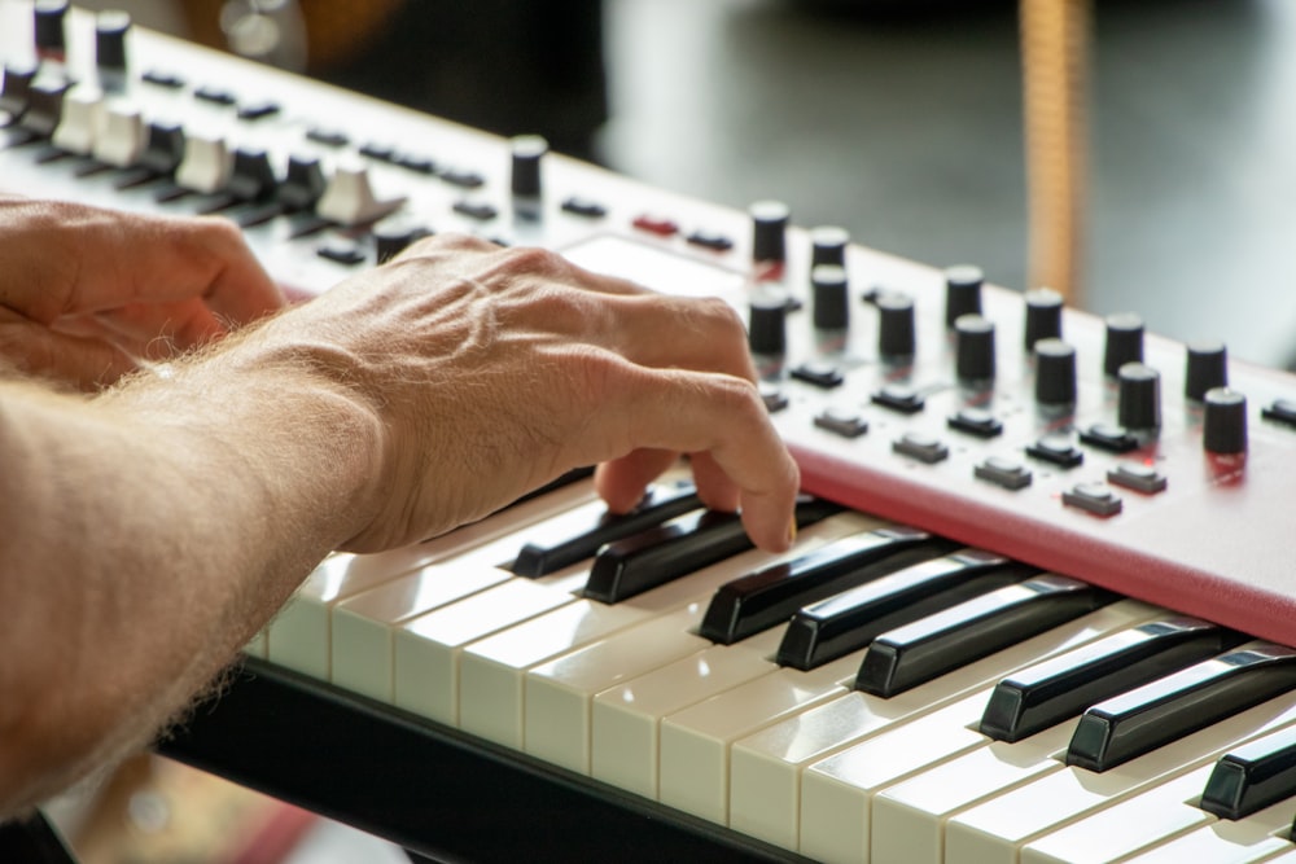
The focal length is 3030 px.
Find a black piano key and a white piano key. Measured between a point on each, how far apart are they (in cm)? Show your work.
Black piano key: at (972, 632), depth ~ 84.6 cm
White piano key: at (874, 715), depth ~ 81.6 cm
Gap across the image ~ 3.6 cm
Depth gap = 84.6 - 81.6 = 3.0 cm
Total distance = sqrt(gap across the image**2 + depth gap**2) = sqrt(3.6**2 + 3.0**2) = 4.7 cm
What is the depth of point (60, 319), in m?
0.943
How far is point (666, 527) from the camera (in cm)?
91.1
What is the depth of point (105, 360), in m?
0.950
